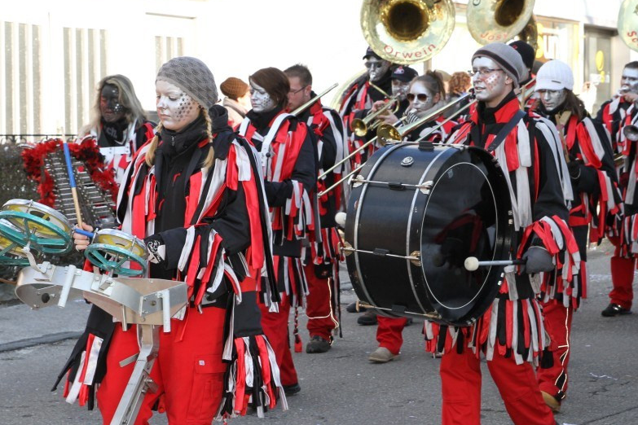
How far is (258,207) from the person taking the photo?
13.8ft

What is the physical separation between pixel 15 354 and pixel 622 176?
462 cm

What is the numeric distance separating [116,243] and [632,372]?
4480 millimetres

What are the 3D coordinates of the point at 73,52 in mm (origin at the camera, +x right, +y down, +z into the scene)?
(-2611, -1705, 12320)

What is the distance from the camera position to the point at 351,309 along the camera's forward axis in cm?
940

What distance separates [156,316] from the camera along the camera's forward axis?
360 centimetres

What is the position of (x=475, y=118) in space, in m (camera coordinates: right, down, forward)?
(0.70, -0.42, 5.20)

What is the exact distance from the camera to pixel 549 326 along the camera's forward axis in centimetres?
623

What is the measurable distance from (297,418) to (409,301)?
1.82 m

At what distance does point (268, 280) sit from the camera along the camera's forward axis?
4432mm

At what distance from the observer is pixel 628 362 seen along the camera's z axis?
24.5 ft

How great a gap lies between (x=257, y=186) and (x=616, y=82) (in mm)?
15486

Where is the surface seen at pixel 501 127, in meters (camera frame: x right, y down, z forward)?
(0.79, -0.37, 5.07)

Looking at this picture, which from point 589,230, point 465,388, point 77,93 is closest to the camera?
point 465,388

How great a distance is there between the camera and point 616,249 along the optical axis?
905cm

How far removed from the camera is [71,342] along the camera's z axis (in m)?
8.18

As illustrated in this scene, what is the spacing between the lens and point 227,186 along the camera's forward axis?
4085 millimetres

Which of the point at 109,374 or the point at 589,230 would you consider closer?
the point at 109,374

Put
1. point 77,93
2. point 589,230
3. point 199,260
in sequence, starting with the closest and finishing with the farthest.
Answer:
1. point 199,260
2. point 589,230
3. point 77,93

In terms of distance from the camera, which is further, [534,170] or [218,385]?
[534,170]

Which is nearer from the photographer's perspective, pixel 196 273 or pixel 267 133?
pixel 196 273

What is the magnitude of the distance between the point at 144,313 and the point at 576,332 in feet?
18.2

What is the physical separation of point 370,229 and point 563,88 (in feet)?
9.24
